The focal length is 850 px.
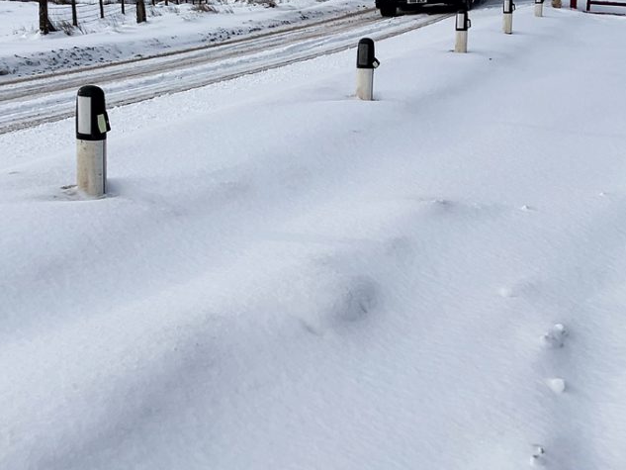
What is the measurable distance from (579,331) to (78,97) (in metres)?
3.05

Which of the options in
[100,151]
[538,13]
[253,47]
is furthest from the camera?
[538,13]

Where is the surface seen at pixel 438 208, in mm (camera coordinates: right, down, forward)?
(799, -172, 5438)

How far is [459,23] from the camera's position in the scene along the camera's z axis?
477 inches

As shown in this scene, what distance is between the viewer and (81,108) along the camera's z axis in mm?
4903

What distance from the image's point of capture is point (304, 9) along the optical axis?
26434mm

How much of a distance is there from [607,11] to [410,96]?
16736 millimetres

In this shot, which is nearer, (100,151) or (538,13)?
(100,151)

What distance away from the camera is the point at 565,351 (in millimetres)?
3744

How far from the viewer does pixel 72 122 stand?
28.3 feet

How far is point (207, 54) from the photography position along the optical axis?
1518 centimetres

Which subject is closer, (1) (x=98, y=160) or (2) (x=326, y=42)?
(1) (x=98, y=160)

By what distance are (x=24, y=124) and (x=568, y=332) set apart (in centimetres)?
664

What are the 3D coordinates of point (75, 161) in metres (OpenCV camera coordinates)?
(-1.68, -0.52, 5.94)

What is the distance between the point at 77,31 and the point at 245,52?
6.41 meters

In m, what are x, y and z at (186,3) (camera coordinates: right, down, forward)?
(-4.52, -8.26, 29.77)

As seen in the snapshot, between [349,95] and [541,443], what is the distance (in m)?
6.32

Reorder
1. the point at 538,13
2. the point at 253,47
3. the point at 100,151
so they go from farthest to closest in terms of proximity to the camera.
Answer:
1. the point at 538,13
2. the point at 253,47
3. the point at 100,151

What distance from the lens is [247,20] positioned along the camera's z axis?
22708 mm

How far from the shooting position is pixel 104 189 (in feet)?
16.9

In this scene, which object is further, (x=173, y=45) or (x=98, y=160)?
(x=173, y=45)

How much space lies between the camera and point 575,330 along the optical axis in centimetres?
395

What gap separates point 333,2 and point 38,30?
12856 mm
